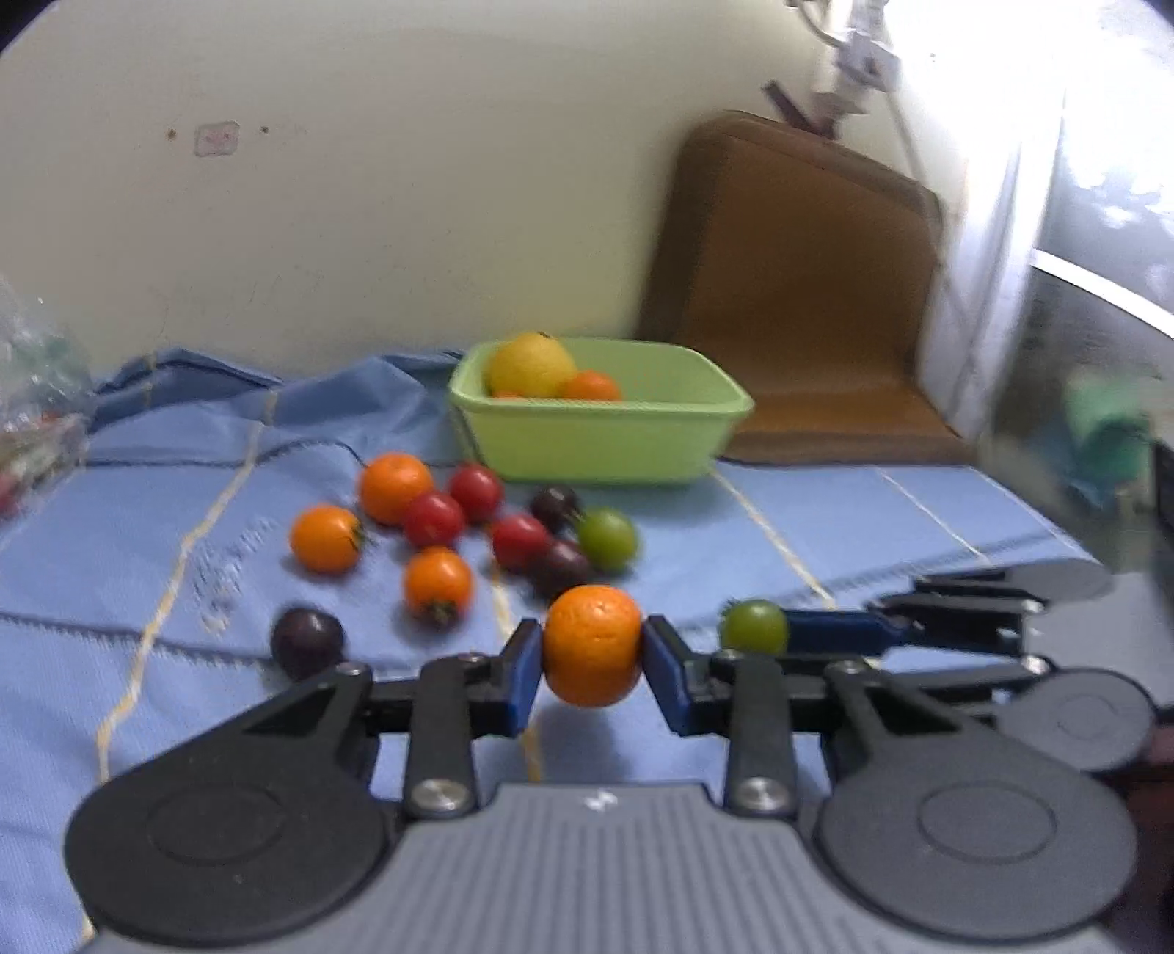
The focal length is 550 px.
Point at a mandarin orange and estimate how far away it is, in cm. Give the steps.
Location: (591, 630)
Opposite edges: (590, 708), (594, 585)
Span in pixels = sqrt((594 - 590)^2 + (708 - 585)^2) = 123 px
True span: about 3.5 cm
Depth = focal length * true span / span in pixels = 550 * 3.5 / 123 = 15.7 cm
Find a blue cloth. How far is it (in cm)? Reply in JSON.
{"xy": [843, 529], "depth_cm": 31.6}
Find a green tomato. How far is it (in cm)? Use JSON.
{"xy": [753, 627], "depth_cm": 18.7}
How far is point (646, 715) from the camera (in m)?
0.18
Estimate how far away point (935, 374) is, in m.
0.58
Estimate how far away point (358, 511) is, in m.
0.26
